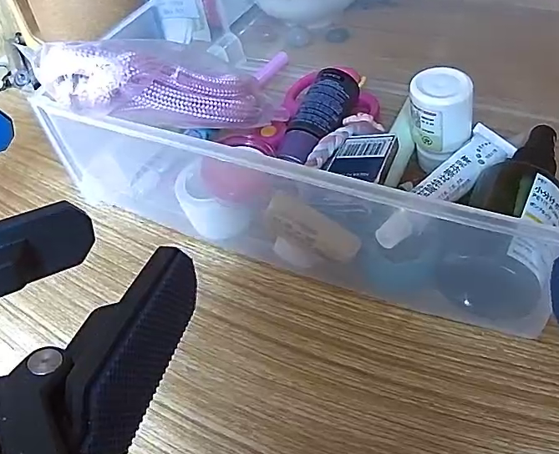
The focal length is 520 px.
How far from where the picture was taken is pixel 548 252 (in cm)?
13.8

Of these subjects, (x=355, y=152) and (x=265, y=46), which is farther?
(x=265, y=46)

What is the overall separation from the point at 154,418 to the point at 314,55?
0.245 meters

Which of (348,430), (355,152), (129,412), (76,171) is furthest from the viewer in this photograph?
(76,171)

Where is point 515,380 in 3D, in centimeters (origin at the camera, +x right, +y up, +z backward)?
(8.6, -6.2, -17.8)

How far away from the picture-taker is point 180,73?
0.225 metres

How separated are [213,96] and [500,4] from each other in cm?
15.6

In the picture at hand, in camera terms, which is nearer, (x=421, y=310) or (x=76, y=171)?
(x=421, y=310)

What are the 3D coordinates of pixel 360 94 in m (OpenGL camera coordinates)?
(0.046, 0.076, -0.287)

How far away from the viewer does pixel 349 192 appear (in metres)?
0.161

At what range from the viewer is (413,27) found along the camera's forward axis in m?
0.273

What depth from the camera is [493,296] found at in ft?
0.562

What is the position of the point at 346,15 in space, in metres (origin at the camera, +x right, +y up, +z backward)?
(0.038, 0.126, -0.290)

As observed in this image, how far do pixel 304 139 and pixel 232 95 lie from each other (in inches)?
1.63

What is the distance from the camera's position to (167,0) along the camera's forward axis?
0.293 meters

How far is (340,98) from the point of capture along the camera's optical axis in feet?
0.847

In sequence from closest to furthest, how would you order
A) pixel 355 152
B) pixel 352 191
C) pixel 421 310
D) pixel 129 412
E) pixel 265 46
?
pixel 129 412
pixel 352 191
pixel 421 310
pixel 355 152
pixel 265 46

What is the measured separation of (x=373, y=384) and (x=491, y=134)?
127mm

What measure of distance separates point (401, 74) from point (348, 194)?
0.174 meters

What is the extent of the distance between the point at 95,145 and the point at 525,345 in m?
0.208

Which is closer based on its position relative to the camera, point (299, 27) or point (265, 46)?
point (299, 27)

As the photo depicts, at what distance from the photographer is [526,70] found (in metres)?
0.255

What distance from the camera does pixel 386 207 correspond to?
15.9 cm
